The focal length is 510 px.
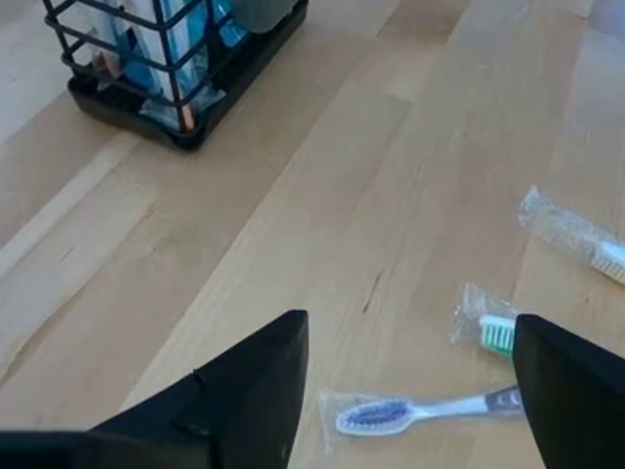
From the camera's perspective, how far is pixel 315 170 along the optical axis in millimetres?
292

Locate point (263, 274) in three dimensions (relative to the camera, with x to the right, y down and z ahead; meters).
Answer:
(-0.023, 0.020, 0.253)

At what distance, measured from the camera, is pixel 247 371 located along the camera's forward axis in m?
0.08

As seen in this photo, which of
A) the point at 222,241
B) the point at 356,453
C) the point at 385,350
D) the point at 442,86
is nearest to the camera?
the point at 356,453

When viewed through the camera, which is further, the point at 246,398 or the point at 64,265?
the point at 64,265

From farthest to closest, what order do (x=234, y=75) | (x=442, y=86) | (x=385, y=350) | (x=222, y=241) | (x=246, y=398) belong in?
(x=442, y=86)
(x=234, y=75)
(x=222, y=241)
(x=385, y=350)
(x=246, y=398)

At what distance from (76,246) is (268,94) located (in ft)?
0.47

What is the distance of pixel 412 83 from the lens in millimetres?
339

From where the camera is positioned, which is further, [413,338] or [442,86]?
[442,86]

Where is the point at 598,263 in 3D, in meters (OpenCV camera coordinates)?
(0.153, 0.016, 0.259)

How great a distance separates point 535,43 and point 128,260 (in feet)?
1.06

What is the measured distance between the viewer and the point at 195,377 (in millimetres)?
75

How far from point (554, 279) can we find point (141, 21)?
0.23 meters

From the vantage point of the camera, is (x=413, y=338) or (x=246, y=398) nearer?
(x=246, y=398)

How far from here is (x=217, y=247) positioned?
26.1 centimetres

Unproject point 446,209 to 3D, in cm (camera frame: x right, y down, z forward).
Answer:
(7.5, -1.4, 28.0)

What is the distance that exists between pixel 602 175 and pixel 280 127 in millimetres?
199

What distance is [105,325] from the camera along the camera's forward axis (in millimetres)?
236

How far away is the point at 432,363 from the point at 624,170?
0.19 meters

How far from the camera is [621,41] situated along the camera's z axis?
0.38 metres

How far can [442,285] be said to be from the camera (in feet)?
0.83

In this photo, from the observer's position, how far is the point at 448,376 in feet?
0.74

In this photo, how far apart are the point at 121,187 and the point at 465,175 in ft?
0.63
